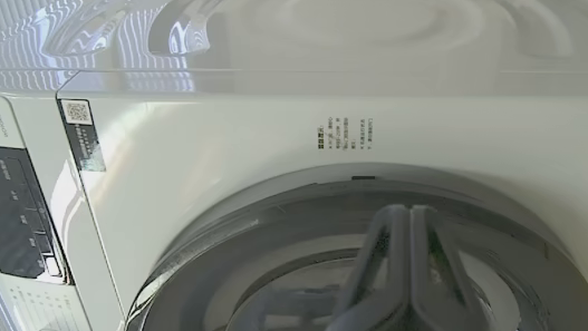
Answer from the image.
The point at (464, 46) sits 19.0 inches from the camera.
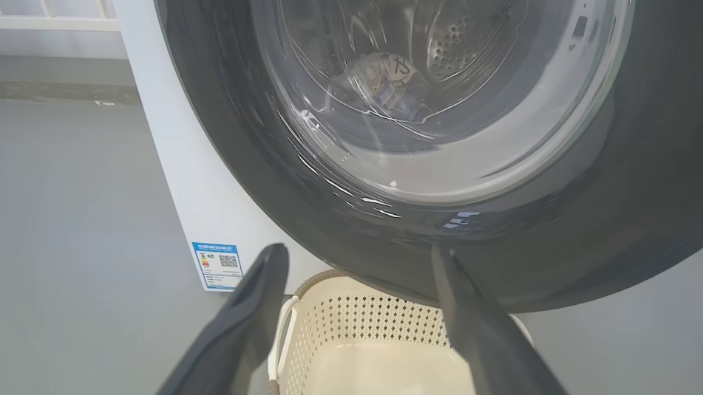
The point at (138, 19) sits 14.5 inches from the camera.
